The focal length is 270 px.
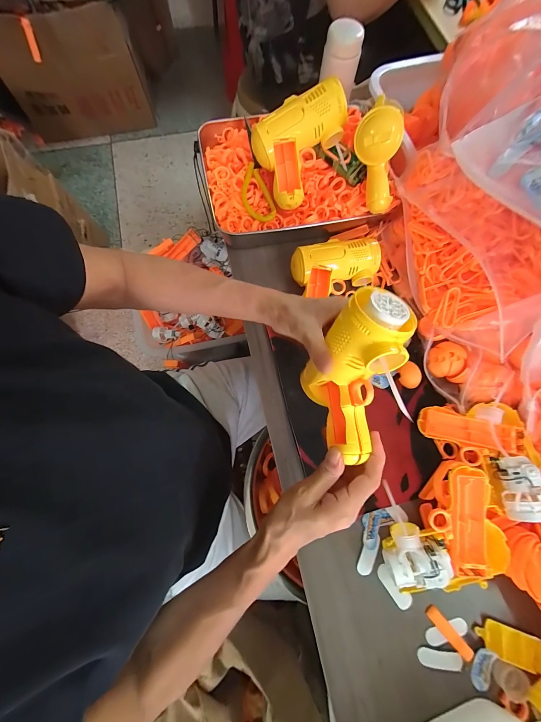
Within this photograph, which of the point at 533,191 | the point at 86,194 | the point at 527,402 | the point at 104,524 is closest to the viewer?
the point at 104,524

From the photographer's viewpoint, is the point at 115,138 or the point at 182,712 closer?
the point at 182,712

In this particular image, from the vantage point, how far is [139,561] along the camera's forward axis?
199 mm

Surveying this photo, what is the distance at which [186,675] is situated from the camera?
0.24 meters

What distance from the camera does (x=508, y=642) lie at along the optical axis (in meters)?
0.30

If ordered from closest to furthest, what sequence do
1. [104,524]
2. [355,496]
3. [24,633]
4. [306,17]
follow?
[24,633] → [104,524] → [355,496] → [306,17]

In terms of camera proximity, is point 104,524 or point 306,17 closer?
point 104,524

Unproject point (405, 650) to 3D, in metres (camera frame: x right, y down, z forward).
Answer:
(0.159, 0.340, 0.313)

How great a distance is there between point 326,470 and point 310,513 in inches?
1.56

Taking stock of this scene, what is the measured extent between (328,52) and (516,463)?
660 mm

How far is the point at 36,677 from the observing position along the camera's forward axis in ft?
0.45

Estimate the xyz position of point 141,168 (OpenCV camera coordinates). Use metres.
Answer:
(-0.654, -0.971, 1.346)

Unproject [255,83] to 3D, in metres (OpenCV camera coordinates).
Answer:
(-0.047, -0.874, 0.839)

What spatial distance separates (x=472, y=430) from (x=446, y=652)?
256 millimetres

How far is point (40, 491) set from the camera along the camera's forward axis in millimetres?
150

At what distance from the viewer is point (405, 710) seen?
0.962ft

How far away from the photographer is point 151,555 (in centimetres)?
21.1

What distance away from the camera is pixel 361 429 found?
0.25 metres

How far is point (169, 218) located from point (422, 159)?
4.019 feet

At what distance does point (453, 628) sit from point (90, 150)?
2.08m

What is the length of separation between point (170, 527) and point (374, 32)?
3.903 ft

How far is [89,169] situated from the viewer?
4.345 feet

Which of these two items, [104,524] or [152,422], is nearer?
[104,524]
